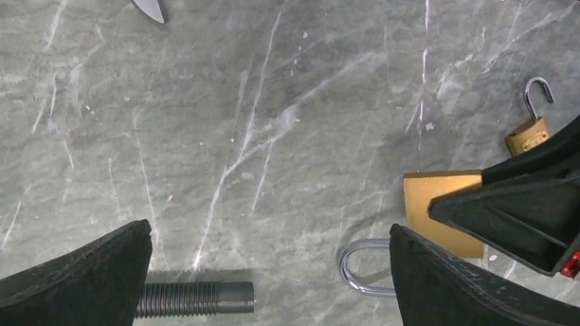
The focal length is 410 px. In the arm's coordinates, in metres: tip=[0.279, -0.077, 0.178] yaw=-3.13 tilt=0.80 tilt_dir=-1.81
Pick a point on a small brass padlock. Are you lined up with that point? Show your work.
Small brass padlock: at (528, 135)
Going straight down, the gripper lands at: (224, 181)
Gap right in the image ≈ 0.259 m
Gap up in the image ≈ 0.036 m
Image right, in the arm's axes = (cos(yaw), sin(yaw)) = (cos(-3.13), sin(-3.13)) = (-1.000, -0.012)
Image up, in the arm's axes = (-sin(yaw), cos(yaw)) = (0.012, -1.000)
Move = gap right · image right + gap up · image up = 0.259 · (-1.000, -0.012) + 0.036 · (0.012, -1.000) = (-0.259, -0.039) m
Goal = tip + move = (0.279, -0.077) + (-0.259, -0.039) = (0.020, -0.116) m
Distance to move = √((-0.259)² + (-0.039)²) = 0.262 m
Lined up (within 0.02 m)? 0.262 ≥ 0.02, so no
